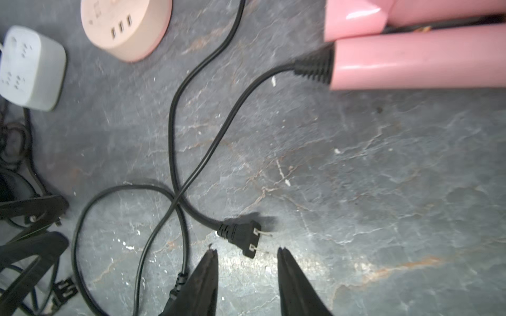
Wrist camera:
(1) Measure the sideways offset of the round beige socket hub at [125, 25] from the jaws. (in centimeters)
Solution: Left: 13.2 centimeters.
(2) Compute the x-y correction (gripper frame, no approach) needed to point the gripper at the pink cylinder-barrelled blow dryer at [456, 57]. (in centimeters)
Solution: Right: 12.3 centimeters, up: 9.1 centimeters.
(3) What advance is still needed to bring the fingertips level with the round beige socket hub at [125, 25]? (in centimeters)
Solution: 16.2 centimeters.
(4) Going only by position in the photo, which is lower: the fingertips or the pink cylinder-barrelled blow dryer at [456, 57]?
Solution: The fingertips.
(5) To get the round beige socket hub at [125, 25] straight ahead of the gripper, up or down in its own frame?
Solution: Up.
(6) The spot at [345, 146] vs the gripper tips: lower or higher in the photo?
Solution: Higher.
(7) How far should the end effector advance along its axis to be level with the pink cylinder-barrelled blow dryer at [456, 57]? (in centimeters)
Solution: 5.7 centimeters.
